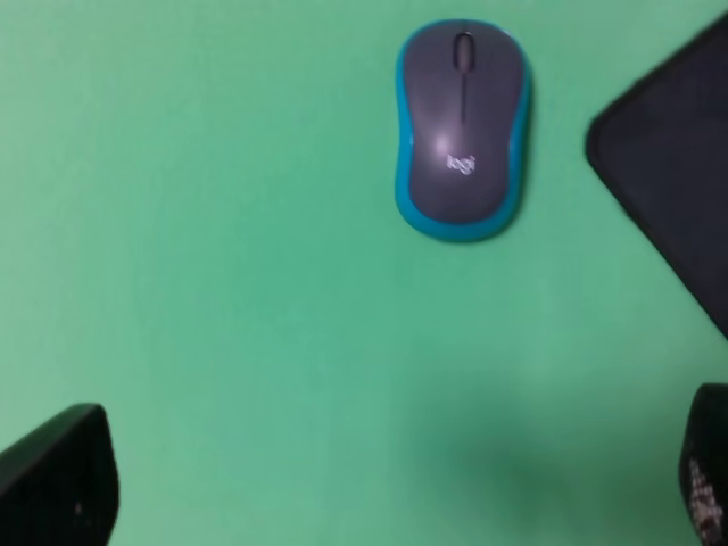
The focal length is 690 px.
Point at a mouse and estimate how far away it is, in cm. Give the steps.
Location: (463, 71)
Endpoints: (399, 130), (526, 130)
Size in pixels = 526 - 399 = 127 px
Physical size ~ 5.5 cm
Distance from the camera = focal length * physical size / size in pixels = 690 * 5.5 / 127 = 29.9 cm
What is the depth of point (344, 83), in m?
0.328
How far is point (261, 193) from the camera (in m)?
0.333
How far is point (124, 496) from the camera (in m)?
0.346
